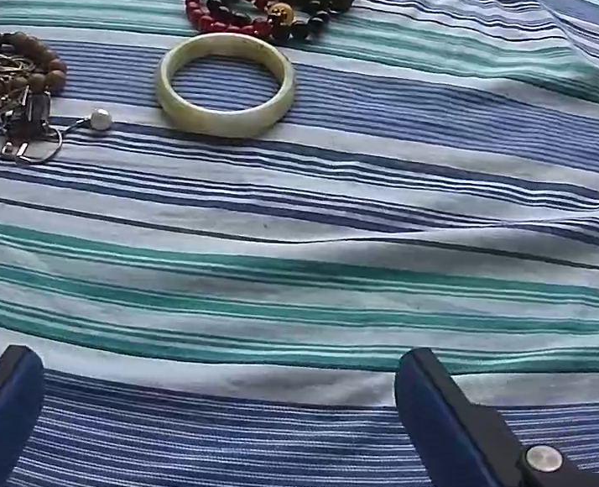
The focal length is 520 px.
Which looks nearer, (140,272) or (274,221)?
(140,272)

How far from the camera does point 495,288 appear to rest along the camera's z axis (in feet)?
0.757

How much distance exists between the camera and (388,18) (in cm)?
33.4

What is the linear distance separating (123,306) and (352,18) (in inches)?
9.68

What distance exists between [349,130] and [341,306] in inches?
3.97

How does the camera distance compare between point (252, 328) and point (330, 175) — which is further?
point (330, 175)

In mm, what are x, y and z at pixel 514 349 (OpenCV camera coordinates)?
(98, 48, 215)

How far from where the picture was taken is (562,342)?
219 mm

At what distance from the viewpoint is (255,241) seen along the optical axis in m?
0.224

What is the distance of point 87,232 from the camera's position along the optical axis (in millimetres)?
213

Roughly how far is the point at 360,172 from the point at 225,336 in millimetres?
108

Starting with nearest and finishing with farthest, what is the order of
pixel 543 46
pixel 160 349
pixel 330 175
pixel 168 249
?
pixel 160 349 < pixel 168 249 < pixel 330 175 < pixel 543 46

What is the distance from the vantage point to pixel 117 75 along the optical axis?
0.876ft

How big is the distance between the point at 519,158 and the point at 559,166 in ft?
0.099

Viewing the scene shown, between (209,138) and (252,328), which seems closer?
(252,328)

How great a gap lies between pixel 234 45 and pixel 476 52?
0.170m

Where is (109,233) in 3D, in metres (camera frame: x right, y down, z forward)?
(-0.083, -0.004, 0.215)

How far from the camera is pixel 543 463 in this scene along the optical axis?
75 mm

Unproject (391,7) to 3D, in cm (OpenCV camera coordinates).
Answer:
(7.1, -16.7, 34.2)

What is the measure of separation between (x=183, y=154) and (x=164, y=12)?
0.128m

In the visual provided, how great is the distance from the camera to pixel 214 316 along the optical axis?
203mm

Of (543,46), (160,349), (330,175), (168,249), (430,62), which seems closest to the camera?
(160,349)

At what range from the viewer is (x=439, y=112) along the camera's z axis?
0.287 m
